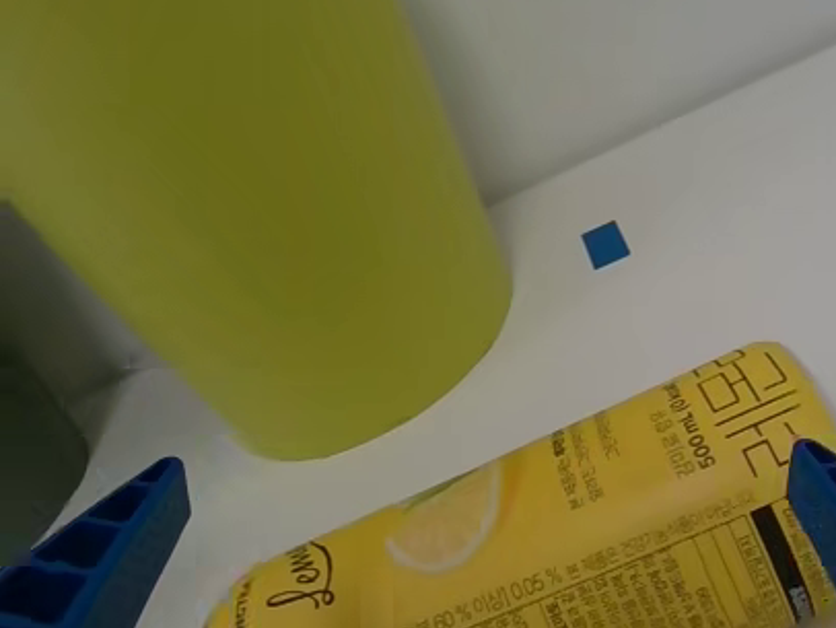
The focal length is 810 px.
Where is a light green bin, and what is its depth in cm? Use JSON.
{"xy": [237, 176], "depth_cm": 28.5}
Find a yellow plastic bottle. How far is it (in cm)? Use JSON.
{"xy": [534, 589], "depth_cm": 17.8}
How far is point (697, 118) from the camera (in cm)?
47.4
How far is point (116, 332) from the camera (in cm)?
49.6
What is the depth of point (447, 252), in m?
0.35
